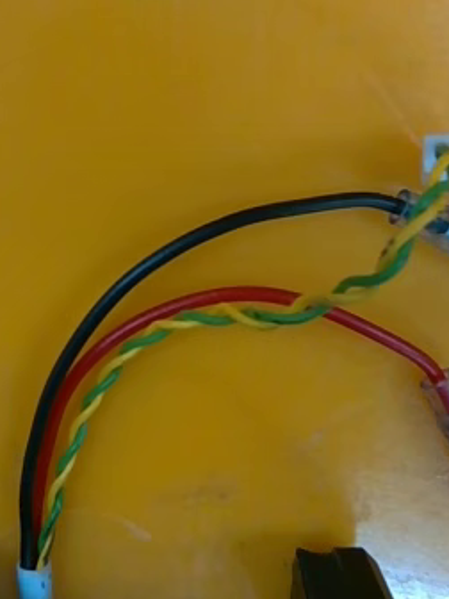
- foreground pick, the spot at pixel 41,50 vs the spot at pixel 155,478: spot at pixel 41,50
- depth at the spot at pixel 394,566 (metres): 0.111
- lens-to-spot at pixel 326,141 distance (metres): 0.088
- lens-to-spot at pixel 218,49 distance (metres): 0.083
- sensor-to-spot at pixel 330,582 distance (metres): 0.097
